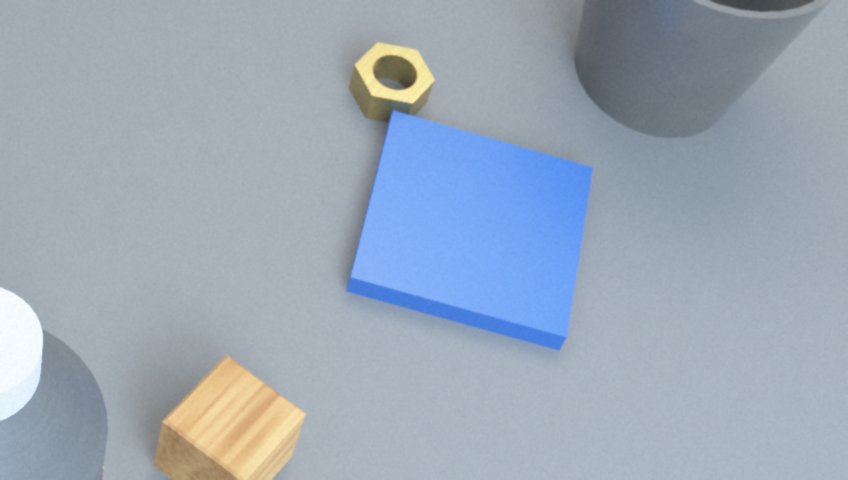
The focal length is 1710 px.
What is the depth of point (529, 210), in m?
0.604
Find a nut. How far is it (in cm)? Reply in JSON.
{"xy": [397, 70], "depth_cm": 63.1}
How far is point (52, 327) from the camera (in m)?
0.546
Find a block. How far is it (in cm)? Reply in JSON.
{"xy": [228, 429], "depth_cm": 50.4}
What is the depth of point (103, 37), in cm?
61.7
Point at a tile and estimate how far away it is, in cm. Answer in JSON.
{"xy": [473, 231], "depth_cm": 59.3}
